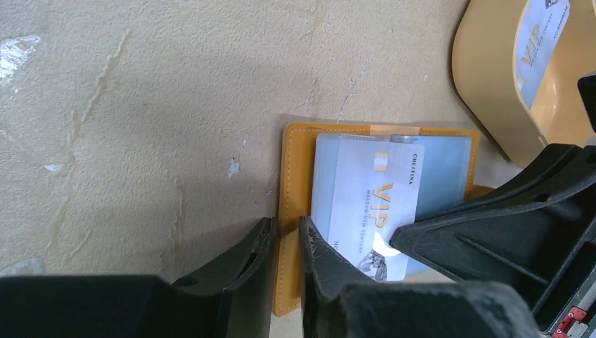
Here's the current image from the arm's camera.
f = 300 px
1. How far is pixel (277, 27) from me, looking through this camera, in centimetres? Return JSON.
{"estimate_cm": 13.5}
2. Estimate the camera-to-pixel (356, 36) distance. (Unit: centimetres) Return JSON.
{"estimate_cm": 15.9}
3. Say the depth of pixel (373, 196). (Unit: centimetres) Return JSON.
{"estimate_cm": 17.0}
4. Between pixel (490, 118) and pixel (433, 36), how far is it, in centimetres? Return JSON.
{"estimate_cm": 7.4}
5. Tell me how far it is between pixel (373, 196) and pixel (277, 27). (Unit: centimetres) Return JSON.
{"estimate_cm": 10.0}
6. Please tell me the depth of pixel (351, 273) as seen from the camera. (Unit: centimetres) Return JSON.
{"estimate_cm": 7.9}
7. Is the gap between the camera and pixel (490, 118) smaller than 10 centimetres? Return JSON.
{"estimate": false}
